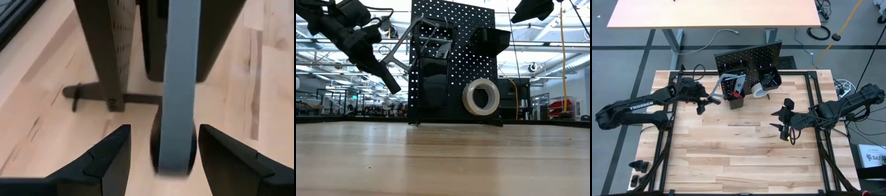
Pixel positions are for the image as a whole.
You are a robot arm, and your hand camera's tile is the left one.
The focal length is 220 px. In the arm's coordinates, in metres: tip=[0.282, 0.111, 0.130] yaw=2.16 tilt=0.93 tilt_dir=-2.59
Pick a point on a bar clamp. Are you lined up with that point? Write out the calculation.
Bar clamp: pixel (178, 75)
Where the gripper would land if lowered vertically: (170, 134)
Gap right in the image ≈ -0.002 m
Gap up in the image ≈ 0.004 m
Image right, in the arm's axes = (cos(yaw), sin(yaw)) = (cos(2.16), sin(2.16)) = (-0.556, 0.831)
Image up, in the arm's axes = (-sin(yaw), cos(yaw)) = (-0.831, -0.556)
Move = gap right × image right + gap up × image up = -0.002 × (-0.556, 0.831) + 0.004 × (-0.831, -0.556) = (-0.002, -0.004) m
New position = tip + move = (0.282, 0.111) + (-0.002, -0.004) = (0.280, 0.107) m
Length of the move = √((-0.002)² + (-0.004)²) = 0.004 m
Lined up (within 0.02 m)? 0.004 < 0.02, so yes
